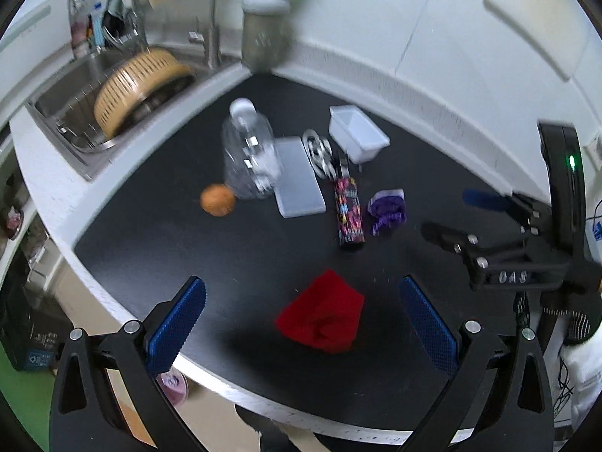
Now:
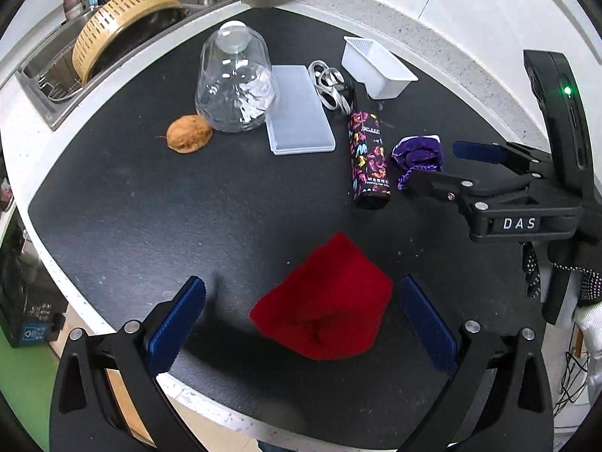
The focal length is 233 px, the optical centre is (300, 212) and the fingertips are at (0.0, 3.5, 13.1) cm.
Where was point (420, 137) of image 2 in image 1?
[387, 196]
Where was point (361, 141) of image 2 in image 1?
[343, 203]
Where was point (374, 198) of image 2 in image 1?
[353, 244]
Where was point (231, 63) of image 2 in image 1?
[245, 141]
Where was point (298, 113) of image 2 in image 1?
[297, 182]
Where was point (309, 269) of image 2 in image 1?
[312, 291]
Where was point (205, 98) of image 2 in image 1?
[229, 172]
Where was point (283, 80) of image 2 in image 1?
[283, 153]
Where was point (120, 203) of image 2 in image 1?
[166, 250]
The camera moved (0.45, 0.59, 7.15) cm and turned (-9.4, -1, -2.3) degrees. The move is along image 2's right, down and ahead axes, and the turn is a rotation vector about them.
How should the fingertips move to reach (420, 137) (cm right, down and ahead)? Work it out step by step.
Same point in image 1: (387, 196)
Lens distortion: too large to triangulate
Depth ≈ 16.5 cm
Right of the camera ≈ 9.8 cm
Down from the camera ≈ -6.1 cm
Offset = (right, down, depth) - fingertips = (9.8, -6.1, 16.5) - (0.0, 3.5, 13.1) = (9.8, -9.6, 3.4) cm
Between the fingers? no
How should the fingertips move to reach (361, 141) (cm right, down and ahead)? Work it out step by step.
Same point in image 1: (343, 203)
Lens distortion: too large to triangulate
Depth ≈ 16.3 cm
Right of the camera ≈ 4.5 cm
Down from the camera ≈ -5.2 cm
Offset = (right, down, depth) - fingertips = (4.5, -5.2, 16.3) - (0.0, 3.5, 13.1) = (4.5, -8.7, 3.2) cm
Between the fingers? no
